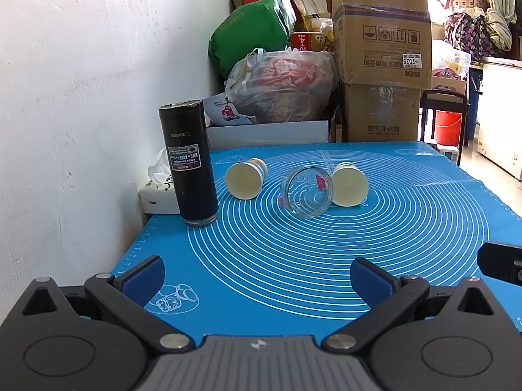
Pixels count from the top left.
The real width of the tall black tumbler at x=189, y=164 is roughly 6cm.
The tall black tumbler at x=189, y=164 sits 40cm from the camera.
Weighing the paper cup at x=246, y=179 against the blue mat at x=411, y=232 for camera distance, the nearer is the blue mat.
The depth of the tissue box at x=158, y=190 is 47cm.
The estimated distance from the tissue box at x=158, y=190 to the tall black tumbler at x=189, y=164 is 11cm.
